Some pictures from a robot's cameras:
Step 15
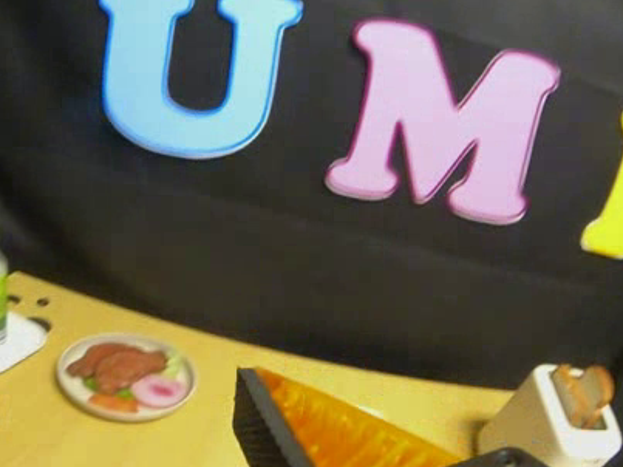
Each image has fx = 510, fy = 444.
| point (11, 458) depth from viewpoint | 0.456 m. |
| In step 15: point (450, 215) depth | 0.811 m. |
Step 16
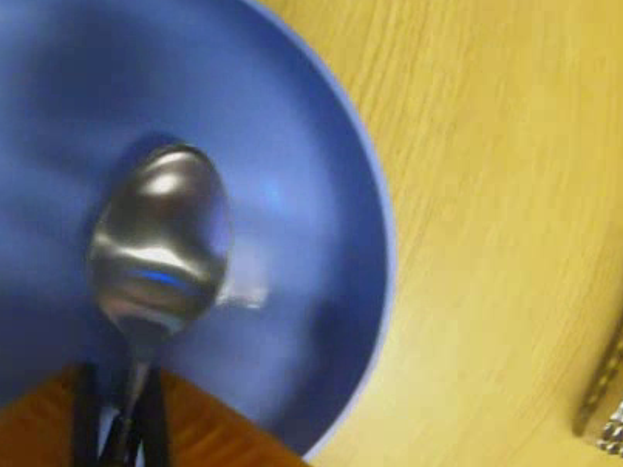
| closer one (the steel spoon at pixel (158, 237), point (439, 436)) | The steel spoon at pixel (158, 237). |
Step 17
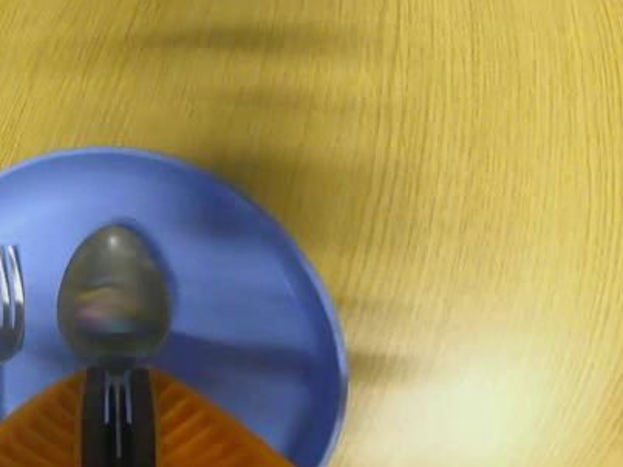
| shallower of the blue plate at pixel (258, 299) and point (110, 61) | The blue plate at pixel (258, 299). |
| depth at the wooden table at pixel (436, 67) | 0.216 m. |
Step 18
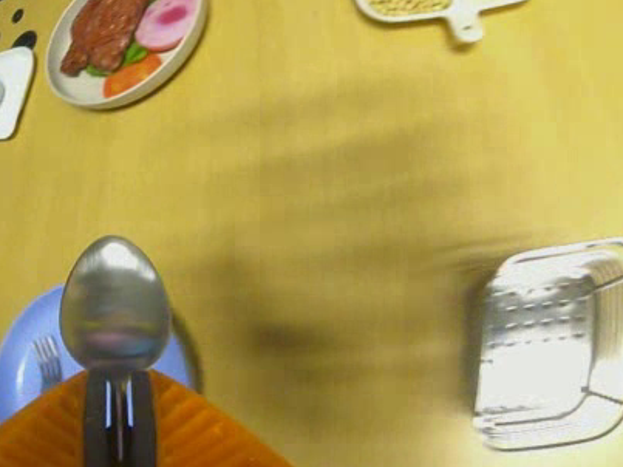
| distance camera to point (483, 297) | 0.300 m. |
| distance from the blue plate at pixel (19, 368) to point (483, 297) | 0.374 m. |
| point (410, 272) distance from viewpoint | 0.320 m. |
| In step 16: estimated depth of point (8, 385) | 0.134 m. |
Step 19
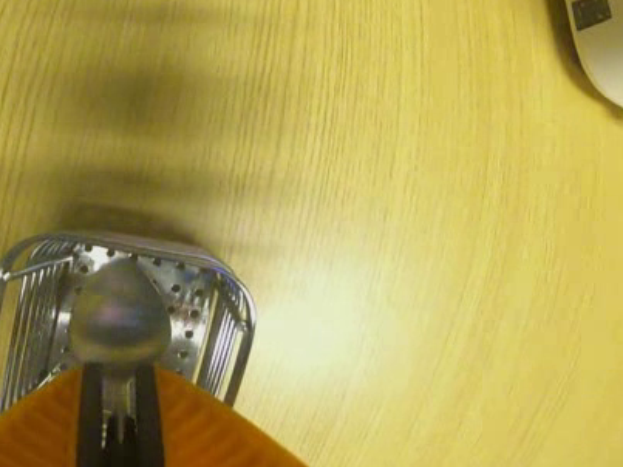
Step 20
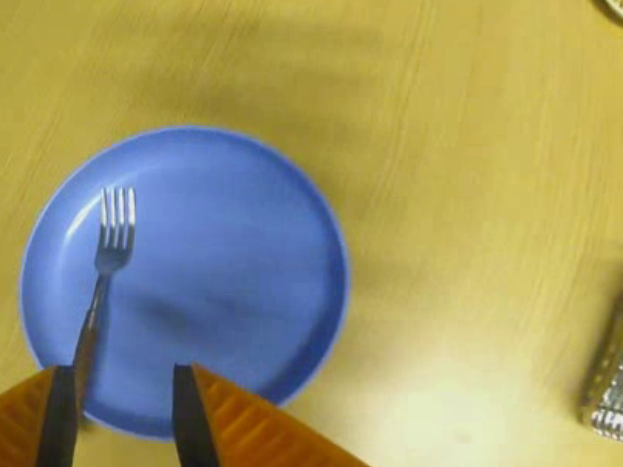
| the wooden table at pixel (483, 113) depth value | 0.311 m. |
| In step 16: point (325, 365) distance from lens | 0.153 m. |
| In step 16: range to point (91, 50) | 0.134 m. |
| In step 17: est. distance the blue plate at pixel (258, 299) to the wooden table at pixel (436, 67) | 0.139 m. |
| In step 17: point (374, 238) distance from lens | 0.203 m. |
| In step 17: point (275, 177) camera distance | 0.210 m. |
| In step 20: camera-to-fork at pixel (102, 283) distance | 0.302 m. |
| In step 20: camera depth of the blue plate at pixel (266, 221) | 0.302 m. |
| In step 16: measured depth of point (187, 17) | 0.135 m. |
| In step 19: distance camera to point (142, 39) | 0.216 m. |
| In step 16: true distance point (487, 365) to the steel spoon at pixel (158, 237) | 0.141 m. |
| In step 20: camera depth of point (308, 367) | 0.270 m. |
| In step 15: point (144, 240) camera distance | 0.864 m. |
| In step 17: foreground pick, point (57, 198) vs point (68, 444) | Point (68, 444). |
